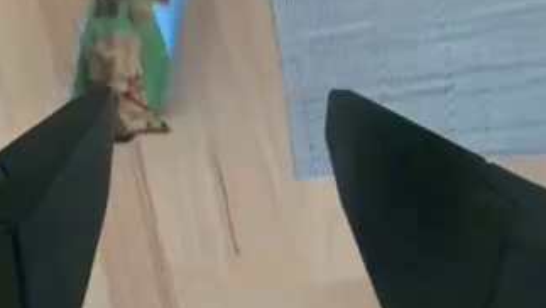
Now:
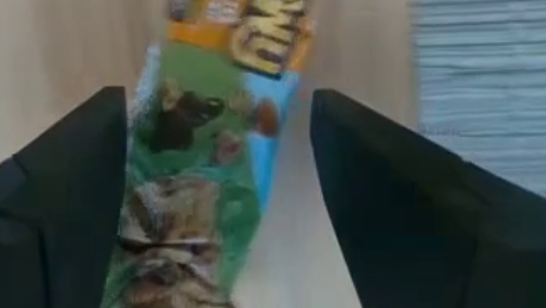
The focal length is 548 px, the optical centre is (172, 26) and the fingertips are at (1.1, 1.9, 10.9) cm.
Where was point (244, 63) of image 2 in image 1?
out of view
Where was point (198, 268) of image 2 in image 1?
[133, 94]
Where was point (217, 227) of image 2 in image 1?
[141, 65]
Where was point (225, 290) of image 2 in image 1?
[154, 109]
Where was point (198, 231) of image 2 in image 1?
[130, 68]
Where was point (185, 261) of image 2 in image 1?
[124, 90]
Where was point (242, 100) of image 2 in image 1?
out of view
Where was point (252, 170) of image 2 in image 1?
[160, 28]
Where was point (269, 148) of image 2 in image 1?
[168, 13]
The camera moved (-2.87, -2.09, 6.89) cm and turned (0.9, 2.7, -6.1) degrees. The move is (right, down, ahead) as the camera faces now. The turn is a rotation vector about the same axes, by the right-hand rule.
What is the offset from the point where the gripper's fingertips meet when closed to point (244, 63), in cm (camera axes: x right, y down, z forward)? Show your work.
Same point in image 1: out of view, so can't triangulate
Estimated depth ≈ 10.1 cm
Right of the camera = (x - centre x) * depth / focal length = (244 - 172) * 10.1 / 548 = 1.3 cm
Down from the camera = (y - centre y) * depth / focal length = (63 - 26) * 10.1 / 548 = 0.7 cm
From the fingertips = (right, down, depth) - fingertips = (1.3, 0.7, 10.1) - (1.1, 1.9, 10.9) = (0.2, -1.2, -0.8) cm
Between the fingers? maybe
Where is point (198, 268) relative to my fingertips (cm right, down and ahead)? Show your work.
Same point in image 1: (133, 94)
Lens distortion: small
Corrected for the turn = (133, 94) rotated by (-0.9, -2.7, 6.1) degrees = (99, 97)
Disparity in y = 97 - 268 = -171 px
Pixels from centre = 97 - 26 = 71 px
Depth = (focal length * move down - pixels from centre * move ahead) / disparity = (548 * (-2.09) - 71 * 6.89) / (-171) = (-1145.32 - 489.19) / (-171) = -1634.51 / (-171) = 9.6 cm
Right of the camera = (x - centre x) * depth / focal length = (198 - 172) * 9.6 / 548 = 0.5 cm
Down from the camera = (y - centre y) * depth / focal length = (268 - 26) * 9.6 / 548 = 4.2 cm
From the fingertips = (right, down, depth) - fingertips = (0.5, 4.2, 9.6) - (1.1, 1.9, 10.9) = (-0.6, 2.3, -1.3) cm
Between the fingers? maybe
